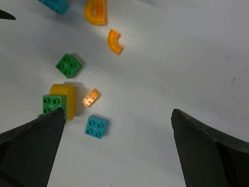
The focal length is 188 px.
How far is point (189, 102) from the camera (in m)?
0.31
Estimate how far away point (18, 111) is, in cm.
36.7
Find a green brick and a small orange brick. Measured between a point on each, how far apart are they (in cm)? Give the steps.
Green brick: pixel (54, 104), depth ≈ 28.8 cm
Small orange brick: pixel (90, 98), depth ≈ 33.1 cm
Gap in the image plane ≈ 5.0 cm
Depth gap = 33.1 − 28.8 = 4.3 cm
Total distance = √(gap in the image plane² + depth gap²) = √(5.0² + 4.3²) = 6.6 cm
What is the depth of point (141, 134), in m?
0.33
